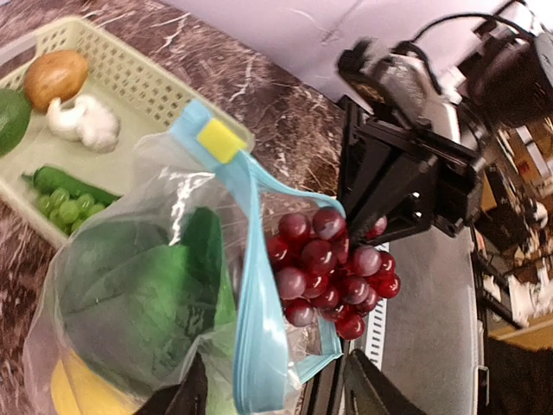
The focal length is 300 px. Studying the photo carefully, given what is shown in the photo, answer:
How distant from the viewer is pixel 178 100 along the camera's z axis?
0.308 meters

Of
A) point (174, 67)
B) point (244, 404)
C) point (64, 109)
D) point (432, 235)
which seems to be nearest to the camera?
point (244, 404)

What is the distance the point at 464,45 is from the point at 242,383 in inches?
28.27

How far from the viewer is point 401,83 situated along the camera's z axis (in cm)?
13.0

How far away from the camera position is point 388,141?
0.620 feet

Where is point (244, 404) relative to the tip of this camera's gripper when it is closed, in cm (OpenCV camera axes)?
(-1.0, 0.3, -1.9)

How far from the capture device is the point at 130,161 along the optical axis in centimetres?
31.2

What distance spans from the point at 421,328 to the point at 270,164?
383mm

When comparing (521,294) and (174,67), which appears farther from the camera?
(521,294)

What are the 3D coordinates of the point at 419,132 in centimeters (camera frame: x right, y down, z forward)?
(10.3, -5.2, 18.0)

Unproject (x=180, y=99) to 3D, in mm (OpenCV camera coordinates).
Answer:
(-99, -121, 306)

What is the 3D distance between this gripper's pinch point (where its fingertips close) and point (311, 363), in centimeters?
12.4

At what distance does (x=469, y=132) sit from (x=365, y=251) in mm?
120

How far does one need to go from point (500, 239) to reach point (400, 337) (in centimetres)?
361.3

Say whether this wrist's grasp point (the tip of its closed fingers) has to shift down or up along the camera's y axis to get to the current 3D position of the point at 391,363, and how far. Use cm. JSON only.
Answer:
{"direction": "down", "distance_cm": 17.8}

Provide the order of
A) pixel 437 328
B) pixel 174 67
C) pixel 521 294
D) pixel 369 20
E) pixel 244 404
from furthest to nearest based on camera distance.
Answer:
pixel 521 294 > pixel 369 20 > pixel 437 328 > pixel 174 67 > pixel 244 404

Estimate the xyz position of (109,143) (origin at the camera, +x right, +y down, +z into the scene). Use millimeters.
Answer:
(-176, -72, 290)

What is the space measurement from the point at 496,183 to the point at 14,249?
154.12 inches

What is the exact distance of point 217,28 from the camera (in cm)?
54.0

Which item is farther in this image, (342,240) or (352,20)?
(352,20)

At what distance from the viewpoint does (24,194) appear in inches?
9.04

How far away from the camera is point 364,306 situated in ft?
0.631

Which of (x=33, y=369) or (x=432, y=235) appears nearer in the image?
(x=33, y=369)

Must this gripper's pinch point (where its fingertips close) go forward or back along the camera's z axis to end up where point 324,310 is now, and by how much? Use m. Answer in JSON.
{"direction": "forward", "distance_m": 0.105}

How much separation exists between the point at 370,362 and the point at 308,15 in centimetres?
65.7

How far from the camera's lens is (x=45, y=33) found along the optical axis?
0.778 feet

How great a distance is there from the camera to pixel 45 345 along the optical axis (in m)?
0.190
